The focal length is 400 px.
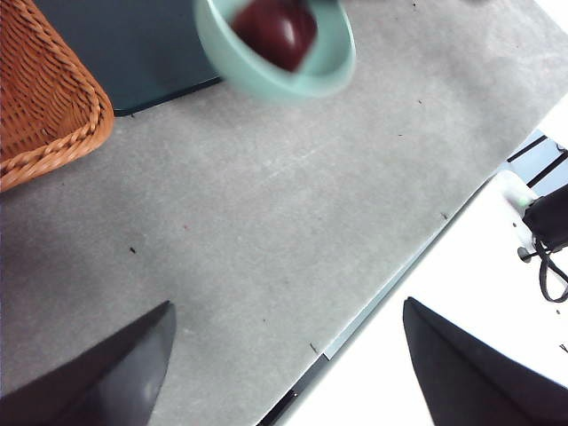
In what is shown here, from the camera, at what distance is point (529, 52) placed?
2.261 ft

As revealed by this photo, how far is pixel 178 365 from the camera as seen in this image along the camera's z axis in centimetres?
27.9

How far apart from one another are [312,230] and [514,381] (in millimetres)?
293

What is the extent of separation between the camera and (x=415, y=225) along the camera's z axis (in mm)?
420

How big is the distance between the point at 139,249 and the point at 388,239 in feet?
0.755

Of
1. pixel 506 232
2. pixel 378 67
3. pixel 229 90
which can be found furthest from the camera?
pixel 378 67

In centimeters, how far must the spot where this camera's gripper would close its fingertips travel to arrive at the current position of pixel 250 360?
19.5

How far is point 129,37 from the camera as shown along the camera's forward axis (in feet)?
1.234

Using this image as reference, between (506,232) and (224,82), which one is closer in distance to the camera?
(224,82)

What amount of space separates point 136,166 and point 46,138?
0.065m

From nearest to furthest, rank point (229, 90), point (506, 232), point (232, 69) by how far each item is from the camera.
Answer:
point (232, 69) < point (229, 90) < point (506, 232)

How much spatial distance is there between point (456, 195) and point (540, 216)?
0.100 metres

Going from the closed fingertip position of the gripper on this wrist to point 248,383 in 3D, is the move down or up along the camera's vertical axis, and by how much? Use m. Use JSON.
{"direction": "down", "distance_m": 0.093}

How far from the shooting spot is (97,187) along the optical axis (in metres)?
0.309

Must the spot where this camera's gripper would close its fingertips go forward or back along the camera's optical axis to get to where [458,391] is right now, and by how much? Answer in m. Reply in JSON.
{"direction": "back", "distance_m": 0.035}

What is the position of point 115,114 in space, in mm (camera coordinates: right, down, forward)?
(-147, -83, 340)

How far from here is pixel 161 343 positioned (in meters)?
0.109

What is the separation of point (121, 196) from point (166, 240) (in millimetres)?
49

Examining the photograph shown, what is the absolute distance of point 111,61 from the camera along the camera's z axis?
0.358 meters

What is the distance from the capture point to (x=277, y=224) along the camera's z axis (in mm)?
356

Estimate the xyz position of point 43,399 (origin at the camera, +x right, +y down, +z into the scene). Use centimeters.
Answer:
(-4.5, 3.4, 7.3)

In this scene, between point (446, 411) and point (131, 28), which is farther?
point (131, 28)

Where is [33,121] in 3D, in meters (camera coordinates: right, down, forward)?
(-0.193, -0.069, 0.304)

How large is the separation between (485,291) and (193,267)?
29.4cm

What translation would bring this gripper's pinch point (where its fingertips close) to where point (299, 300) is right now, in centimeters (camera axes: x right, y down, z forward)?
(0.6, 4.2, 21.1)

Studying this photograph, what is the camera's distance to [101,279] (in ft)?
0.929
